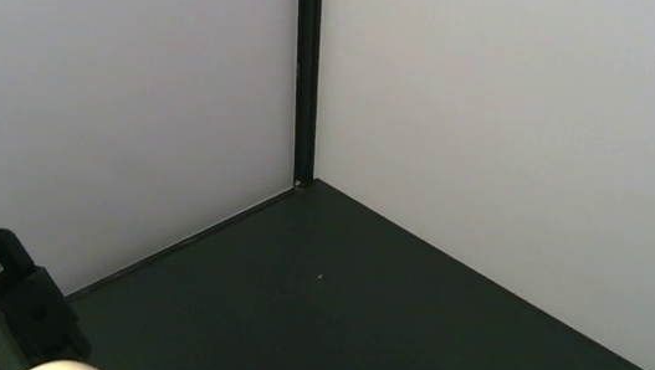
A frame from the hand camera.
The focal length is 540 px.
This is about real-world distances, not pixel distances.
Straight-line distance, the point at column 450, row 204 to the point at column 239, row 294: 0.347 m.
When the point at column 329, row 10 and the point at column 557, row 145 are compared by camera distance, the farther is the point at column 329, row 10.
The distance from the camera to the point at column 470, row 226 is 0.834 m.
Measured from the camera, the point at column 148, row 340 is 0.686 m away.
